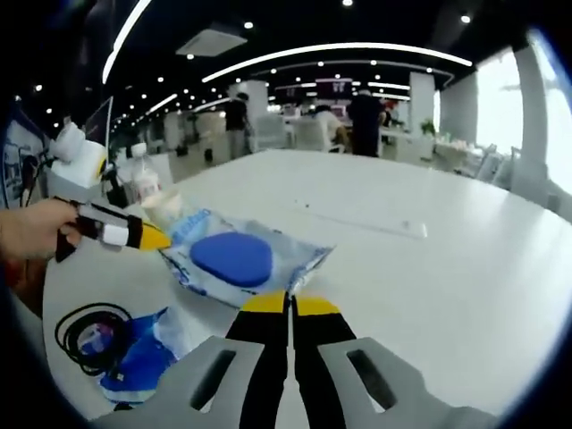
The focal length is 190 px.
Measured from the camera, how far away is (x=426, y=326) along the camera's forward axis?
0.13 metres

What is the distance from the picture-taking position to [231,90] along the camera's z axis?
4064 millimetres

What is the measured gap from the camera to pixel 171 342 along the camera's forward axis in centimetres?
10.8

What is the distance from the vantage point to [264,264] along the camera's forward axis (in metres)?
0.17

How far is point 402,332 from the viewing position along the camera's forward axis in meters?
0.13

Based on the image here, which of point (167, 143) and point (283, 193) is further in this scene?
point (167, 143)

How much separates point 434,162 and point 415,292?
338.8cm

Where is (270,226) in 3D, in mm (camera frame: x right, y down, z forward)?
(-33, 26, 318)

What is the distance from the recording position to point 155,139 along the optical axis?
365.1 centimetres

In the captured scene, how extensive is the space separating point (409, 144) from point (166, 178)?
10.313 ft

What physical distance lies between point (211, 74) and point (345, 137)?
151.19 inches

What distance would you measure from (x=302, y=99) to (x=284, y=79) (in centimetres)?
227.9

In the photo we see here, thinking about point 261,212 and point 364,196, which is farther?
point 364,196

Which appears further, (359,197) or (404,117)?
(404,117)

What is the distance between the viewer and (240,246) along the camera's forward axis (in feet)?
0.65

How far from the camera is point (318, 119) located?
6.672 feet

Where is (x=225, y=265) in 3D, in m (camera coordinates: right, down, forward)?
(-0.062, 0.053, 0.172)

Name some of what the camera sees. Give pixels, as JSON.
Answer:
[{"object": "square ceiling vent", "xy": [212, 40]}]
